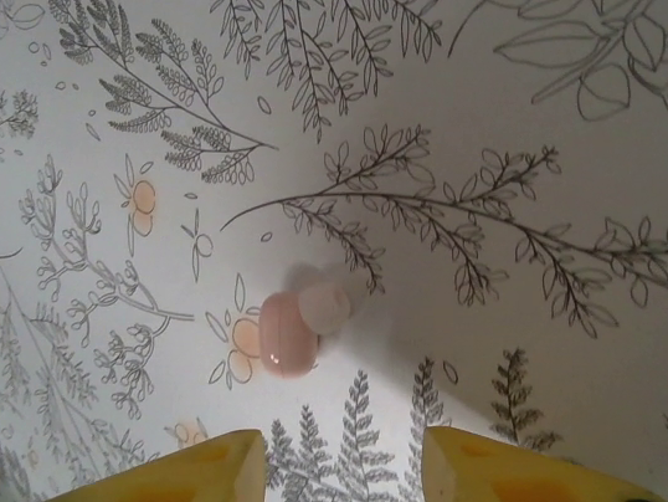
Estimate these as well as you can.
### In this picture, how far from the camera is the spot at (247,73)?
Looks like 12.8 centimetres.

### distance camera the spot at (32,392)
The spot at (32,392) sits about 20.6 centimetres away.

### Is the spot at (373,318) more remote from the camera than the spot at (226,282)? (Y/N)
N

### Work out how far the spot at (663,476) is from the camera's viewpoint.
8.7 centimetres.

